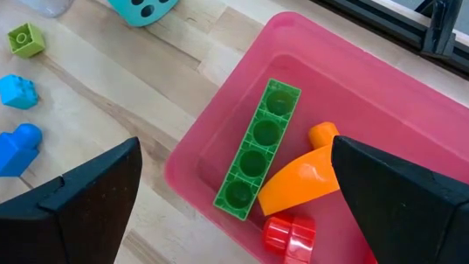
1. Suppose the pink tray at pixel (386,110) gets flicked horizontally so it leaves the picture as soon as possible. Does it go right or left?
right
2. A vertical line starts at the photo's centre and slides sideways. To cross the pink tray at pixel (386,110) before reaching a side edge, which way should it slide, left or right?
right
